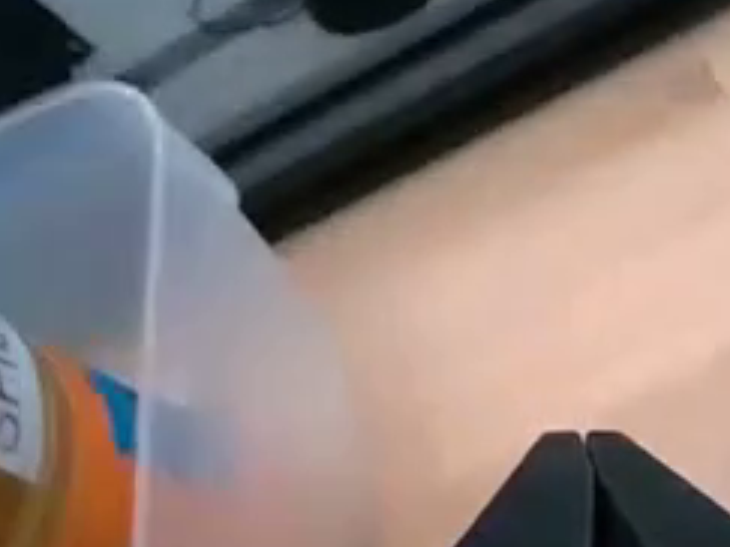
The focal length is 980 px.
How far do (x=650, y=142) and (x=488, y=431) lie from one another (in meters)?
0.061

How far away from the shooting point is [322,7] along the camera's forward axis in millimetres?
1497

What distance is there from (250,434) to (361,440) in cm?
4.1

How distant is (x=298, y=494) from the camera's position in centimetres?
14.7

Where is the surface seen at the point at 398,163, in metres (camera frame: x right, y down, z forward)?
(0.007, -0.021, 0.194)

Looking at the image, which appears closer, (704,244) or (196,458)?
(196,458)

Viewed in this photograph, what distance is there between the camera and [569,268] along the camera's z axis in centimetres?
17.3

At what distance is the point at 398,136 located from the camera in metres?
0.188

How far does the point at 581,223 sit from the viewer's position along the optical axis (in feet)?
0.576

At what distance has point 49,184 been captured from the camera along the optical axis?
0.528ft

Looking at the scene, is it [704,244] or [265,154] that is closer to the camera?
[704,244]

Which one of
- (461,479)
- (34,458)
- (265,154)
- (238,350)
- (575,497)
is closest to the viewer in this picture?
(575,497)

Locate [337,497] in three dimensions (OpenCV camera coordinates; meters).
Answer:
(-0.004, 0.037, 0.160)

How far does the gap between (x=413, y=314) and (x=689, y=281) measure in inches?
2.03

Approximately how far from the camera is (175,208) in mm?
138

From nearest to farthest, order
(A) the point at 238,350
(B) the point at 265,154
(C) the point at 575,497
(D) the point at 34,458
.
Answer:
(C) the point at 575,497 → (D) the point at 34,458 → (A) the point at 238,350 → (B) the point at 265,154

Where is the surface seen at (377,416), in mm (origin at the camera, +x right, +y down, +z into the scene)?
(3, 26, 178)

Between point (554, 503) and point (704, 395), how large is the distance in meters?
0.078

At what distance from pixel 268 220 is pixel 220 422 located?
0.073 metres

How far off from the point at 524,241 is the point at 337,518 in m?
0.061

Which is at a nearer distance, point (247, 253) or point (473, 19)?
point (247, 253)

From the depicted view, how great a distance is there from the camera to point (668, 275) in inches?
6.42

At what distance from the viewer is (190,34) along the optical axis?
1.673m
